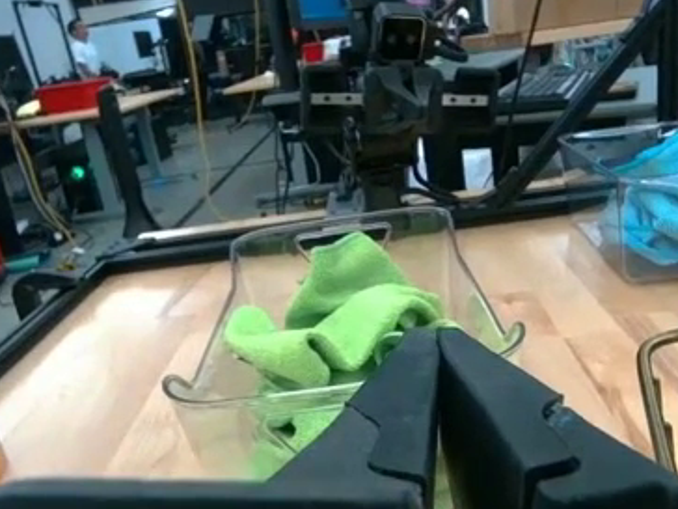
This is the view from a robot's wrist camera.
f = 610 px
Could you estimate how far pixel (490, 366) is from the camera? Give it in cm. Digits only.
8.6
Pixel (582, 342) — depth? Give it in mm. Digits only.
459
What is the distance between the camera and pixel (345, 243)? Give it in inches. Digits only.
18.7
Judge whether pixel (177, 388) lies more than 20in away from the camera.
No
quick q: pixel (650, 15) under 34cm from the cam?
No
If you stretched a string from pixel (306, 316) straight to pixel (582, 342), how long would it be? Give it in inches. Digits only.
8.5
